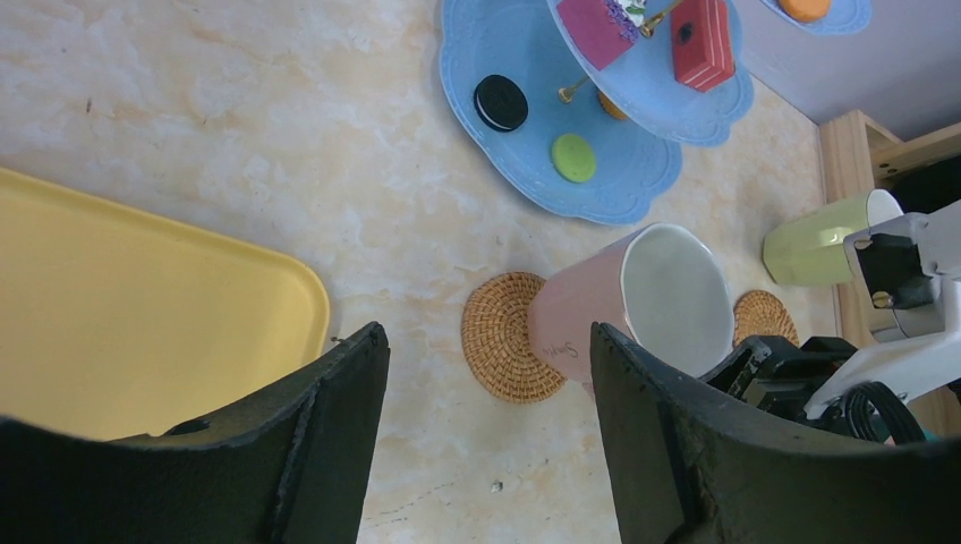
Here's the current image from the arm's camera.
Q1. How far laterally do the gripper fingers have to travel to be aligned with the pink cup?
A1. 9.8 centimetres right

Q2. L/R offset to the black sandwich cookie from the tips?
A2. 0.8 centimetres right

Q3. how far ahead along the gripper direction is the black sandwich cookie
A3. 27.9 centimetres

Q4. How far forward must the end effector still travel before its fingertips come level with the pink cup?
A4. 10.3 centimetres

